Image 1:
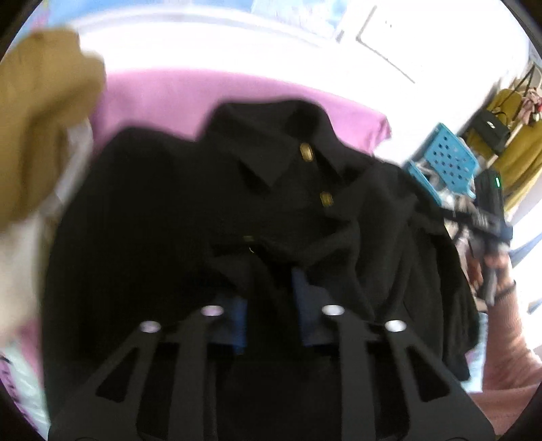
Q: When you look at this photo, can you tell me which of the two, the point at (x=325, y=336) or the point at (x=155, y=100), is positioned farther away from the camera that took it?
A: the point at (x=155, y=100)
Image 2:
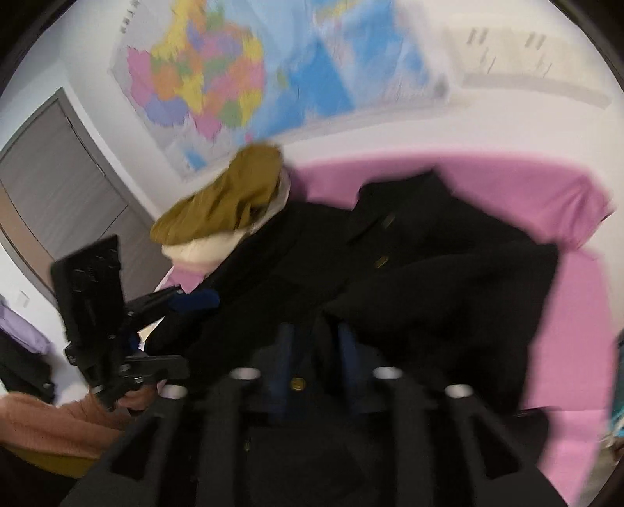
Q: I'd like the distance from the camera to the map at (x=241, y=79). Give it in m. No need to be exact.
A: ~0.36 m
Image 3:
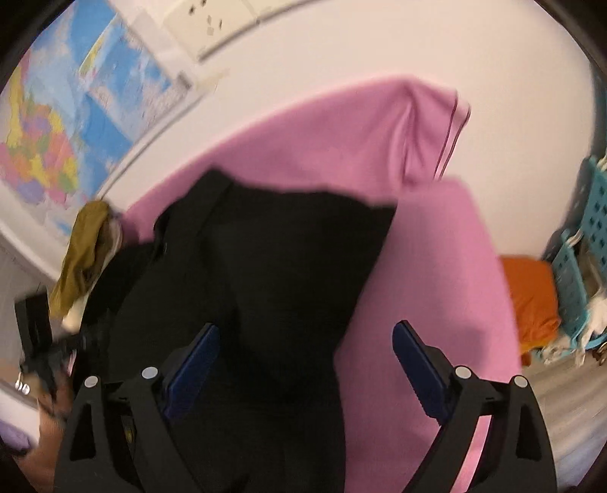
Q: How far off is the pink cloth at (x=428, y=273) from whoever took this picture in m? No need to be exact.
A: ~0.13 m
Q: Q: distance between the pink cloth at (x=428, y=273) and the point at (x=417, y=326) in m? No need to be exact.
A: ~0.03 m
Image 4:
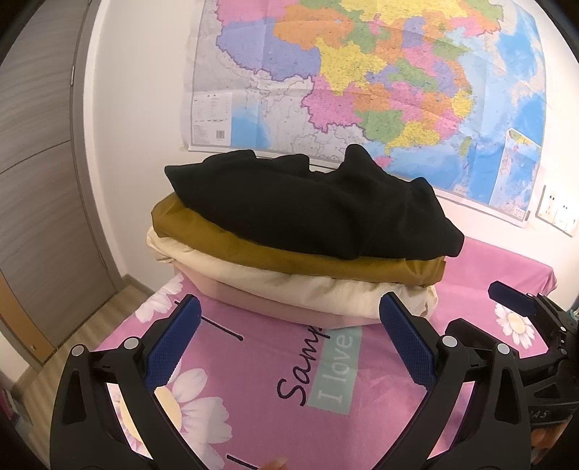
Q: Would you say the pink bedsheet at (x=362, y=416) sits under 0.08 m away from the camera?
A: no
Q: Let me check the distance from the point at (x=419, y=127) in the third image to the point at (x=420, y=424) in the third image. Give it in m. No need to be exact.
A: ~0.29 m
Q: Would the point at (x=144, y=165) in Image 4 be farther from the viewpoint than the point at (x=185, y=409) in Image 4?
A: yes
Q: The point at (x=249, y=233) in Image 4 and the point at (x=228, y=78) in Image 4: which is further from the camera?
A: the point at (x=228, y=78) in Image 4
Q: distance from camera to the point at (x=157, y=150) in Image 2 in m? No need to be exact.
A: ~0.72 m
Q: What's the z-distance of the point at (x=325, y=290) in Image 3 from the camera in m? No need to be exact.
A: ~0.15 m
